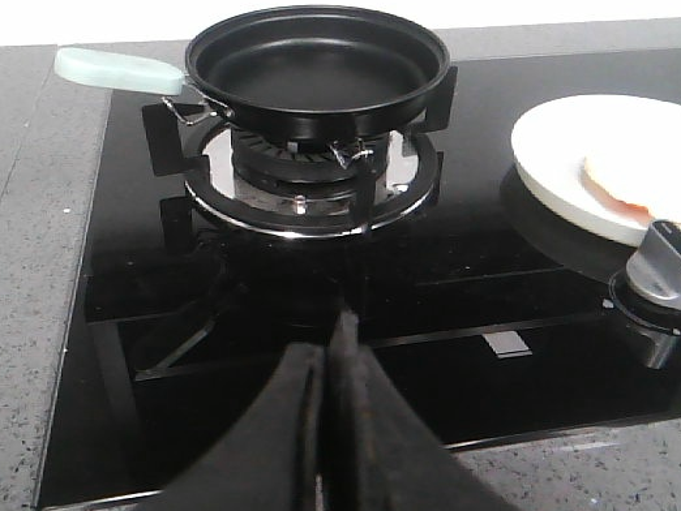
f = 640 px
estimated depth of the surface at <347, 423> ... 10 centimetres
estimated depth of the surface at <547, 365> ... 32 centimetres
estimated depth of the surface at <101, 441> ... 28 centimetres
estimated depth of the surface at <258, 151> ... 41 centimetres
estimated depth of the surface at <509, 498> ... 27 centimetres
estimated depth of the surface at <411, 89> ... 42 centimetres
